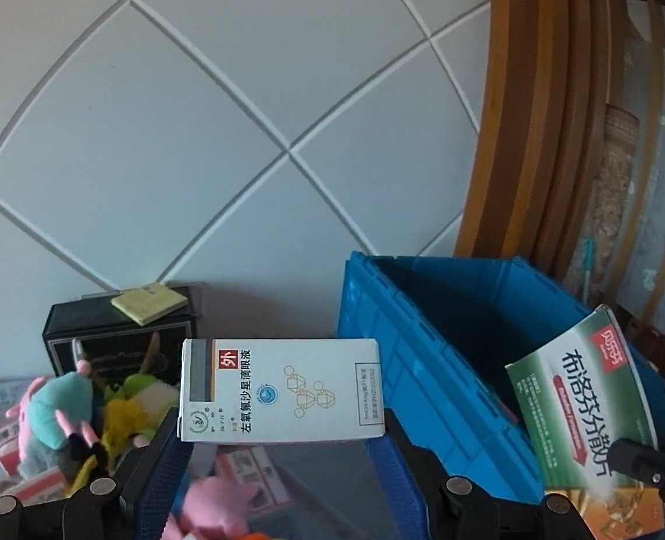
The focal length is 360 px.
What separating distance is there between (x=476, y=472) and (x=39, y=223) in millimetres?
751

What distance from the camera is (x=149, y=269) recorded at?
0.63 m

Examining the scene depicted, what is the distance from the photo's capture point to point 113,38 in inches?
16.83

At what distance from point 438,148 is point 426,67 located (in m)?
0.20

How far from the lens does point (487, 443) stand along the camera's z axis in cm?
27.4

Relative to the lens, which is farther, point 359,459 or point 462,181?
point 462,181

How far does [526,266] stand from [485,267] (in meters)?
0.10

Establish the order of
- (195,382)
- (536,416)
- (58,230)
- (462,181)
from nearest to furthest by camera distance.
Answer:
(195,382) → (536,416) → (58,230) → (462,181)

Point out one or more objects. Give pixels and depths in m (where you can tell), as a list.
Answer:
- yellow notepad (149, 302): 0.565 m
- green box (585, 423)
- white medicine box (280, 388): 0.097 m

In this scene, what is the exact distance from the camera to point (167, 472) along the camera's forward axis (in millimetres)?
78

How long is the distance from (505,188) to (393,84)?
35.8 cm

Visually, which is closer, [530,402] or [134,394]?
[530,402]

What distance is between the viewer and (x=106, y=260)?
1.904 ft

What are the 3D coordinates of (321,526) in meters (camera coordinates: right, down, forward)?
(-0.005, 0.372, 0.430)

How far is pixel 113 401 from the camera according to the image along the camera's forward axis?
41.3cm

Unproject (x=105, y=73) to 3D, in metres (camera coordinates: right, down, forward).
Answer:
(-0.358, -0.351, 0.448)

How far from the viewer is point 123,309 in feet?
1.76

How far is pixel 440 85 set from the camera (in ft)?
2.40
